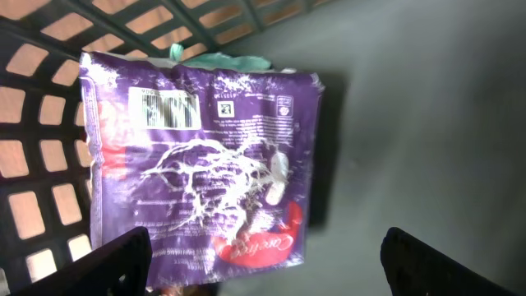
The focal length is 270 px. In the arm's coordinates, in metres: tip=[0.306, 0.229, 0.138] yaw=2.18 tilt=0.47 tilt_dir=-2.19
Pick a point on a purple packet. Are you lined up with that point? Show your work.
Purple packet: at (201, 164)
Spot straight below the gripper: (279, 208)
Gap right in the picture ≈ -0.039 m
Gap up in the picture ≈ 0.025 m
Picture right, in the arm's axes = (cos(yaw), sin(yaw)) = (cos(2.18), sin(2.18)) = (-0.572, 0.820)
Picture up, in the arm's axes = (-sin(yaw), cos(yaw)) = (-0.820, -0.572)
Move = gap right · picture right + gap up · picture up = -0.039 · (-0.572, 0.820) + 0.025 · (-0.820, -0.572) = (0.002, -0.046) m
Goal = tip + move = (0.306, 0.229) + (0.002, -0.046) = (0.308, 0.183) m
Length of the move = √(0.002² + (-0.046)²) = 0.046 m
Lined up (within 0.02 m)? 0.046 ≥ 0.02, so no
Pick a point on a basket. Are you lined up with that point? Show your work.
Basket: at (41, 99)
Spot straight below the gripper: (279, 208)
Gap right in the picture ≈ -0.147 m
Gap up in the picture ≈ 0.061 m
Picture right, in the arm's axes = (cos(yaw), sin(yaw)) = (cos(2.18), sin(2.18)) = (-0.572, 0.820)
Picture up, in the arm's axes = (-sin(yaw), cos(yaw)) = (-0.820, -0.572)
Move = gap right · picture right + gap up · picture up = -0.147 · (-0.572, 0.820) + 0.061 · (-0.820, -0.572) = (0.034, -0.155) m
Goal = tip + move = (0.306, 0.229) + (0.034, -0.155) = (0.340, 0.074) m
Length of the move = √(0.034² + (-0.155)²) = 0.159 m
Lined up (within 0.02 m)? 0.159 ≥ 0.02, so no
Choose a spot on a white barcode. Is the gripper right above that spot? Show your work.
White barcode: at (164, 108)
Spot straight below the gripper: (279, 208)
Gap right in the picture ≈ -0.053 m
Gap up in the picture ≈ 0.053 m
Picture right, in the arm's axes = (cos(yaw), sin(yaw)) = (cos(2.18), sin(2.18)) = (-0.572, 0.820)
Picture up, in the arm's axes = (-sin(yaw), cos(yaw)) = (-0.820, -0.572)
Move = gap right · picture right + gap up · picture up = -0.053 · (-0.572, 0.820) + 0.053 · (-0.820, -0.572) = (-0.013, -0.074) m
Goal = tip + move = (0.306, 0.229) + (-0.013, -0.074) = (0.293, 0.155) m
Length of the move = √((-0.013)² + (-0.074)²) = 0.075 m
Lined up (within 0.02 m)? 0.075 ≥ 0.02, so no
